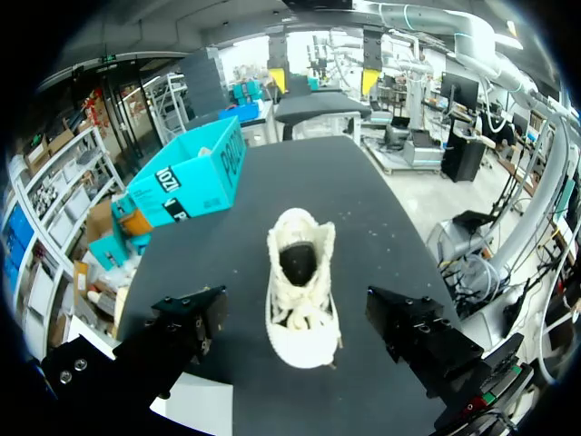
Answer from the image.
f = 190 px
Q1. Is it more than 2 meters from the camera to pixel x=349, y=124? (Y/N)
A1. N.

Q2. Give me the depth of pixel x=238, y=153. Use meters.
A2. Estimated at 0.601 meters.

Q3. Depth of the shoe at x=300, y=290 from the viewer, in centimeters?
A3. It's roughly 21.1 centimeters from the lens.

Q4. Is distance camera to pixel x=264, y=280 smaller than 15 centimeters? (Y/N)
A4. N.

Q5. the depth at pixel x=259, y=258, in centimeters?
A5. I'd estimate 35.5 centimeters.

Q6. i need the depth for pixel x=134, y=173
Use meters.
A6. 1.716 meters, roughly.

